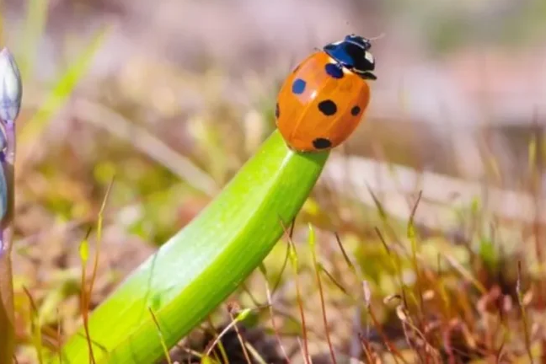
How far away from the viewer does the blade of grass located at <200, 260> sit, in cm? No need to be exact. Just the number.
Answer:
9
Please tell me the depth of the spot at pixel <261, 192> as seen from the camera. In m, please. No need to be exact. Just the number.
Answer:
0.09
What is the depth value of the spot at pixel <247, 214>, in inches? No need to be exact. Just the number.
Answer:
3
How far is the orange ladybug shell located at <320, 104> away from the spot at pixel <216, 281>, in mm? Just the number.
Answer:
14
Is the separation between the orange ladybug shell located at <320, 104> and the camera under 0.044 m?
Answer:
no
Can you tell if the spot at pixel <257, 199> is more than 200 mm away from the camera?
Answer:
no
